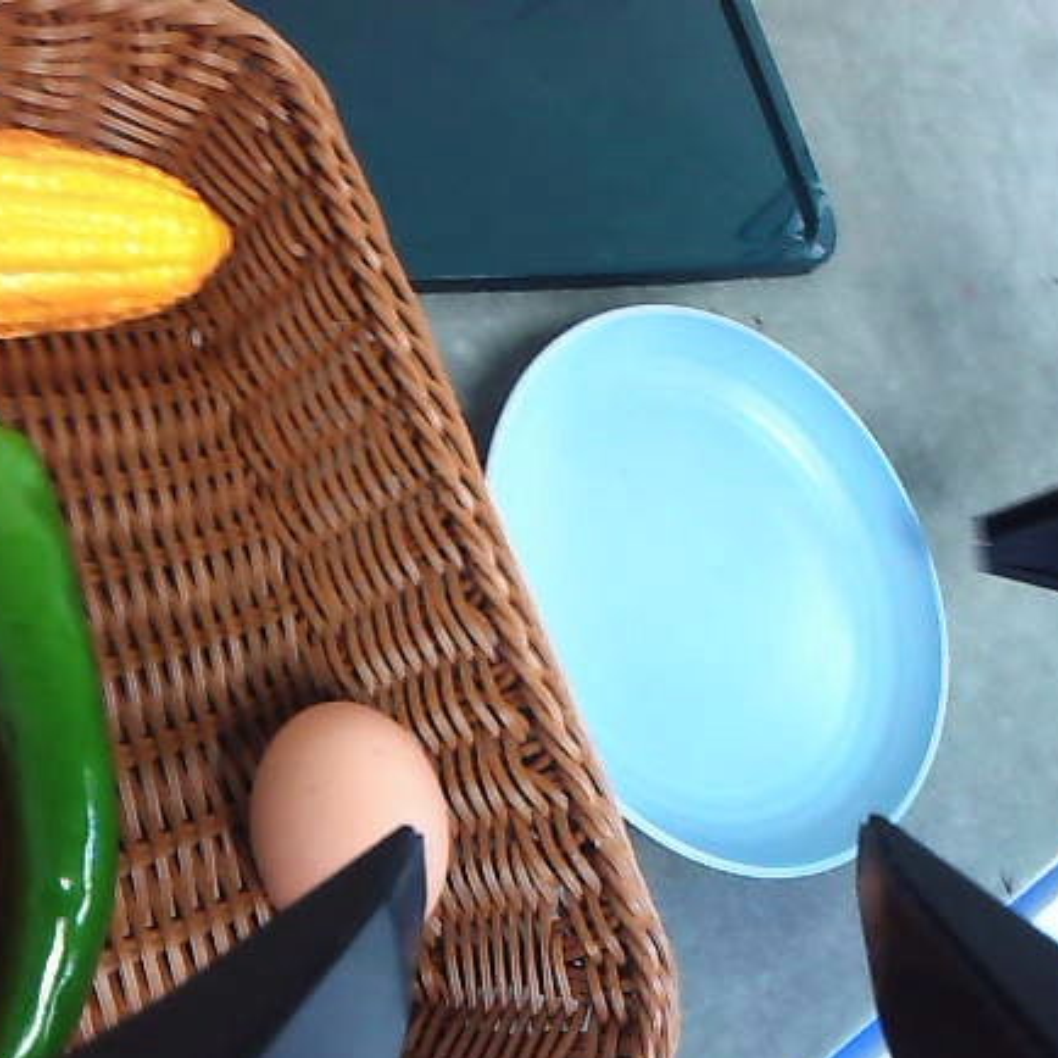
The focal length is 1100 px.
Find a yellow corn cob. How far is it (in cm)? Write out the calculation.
Pixel: (15, 223)
Edges: (40, 135), (40, 332)
Apparent size = 332 - 135 = 197 px
Physical size ~ 4.4 cm
Distance = focal length * physical size / apparent size = 1100 * 4.4 / 197 = 24.6 cm
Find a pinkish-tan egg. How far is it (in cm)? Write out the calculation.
Pixel: (340, 793)
Edges: (252, 803), (449, 809)
Apparent size = sqrt((449 - 252)**2 + (809 - 803)**2) = 197 px
Physical size ~ 4.5 cm
Distance = focal length * physical size / apparent size = 1100 * 4.5 / 197 = 25.1 cm
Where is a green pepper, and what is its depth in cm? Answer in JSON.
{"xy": [15, 730], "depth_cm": 22.3}
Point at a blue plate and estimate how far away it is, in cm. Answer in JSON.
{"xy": [725, 588], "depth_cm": 40.6}
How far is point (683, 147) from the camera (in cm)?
45.9
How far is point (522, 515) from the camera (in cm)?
36.3
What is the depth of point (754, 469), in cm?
43.4
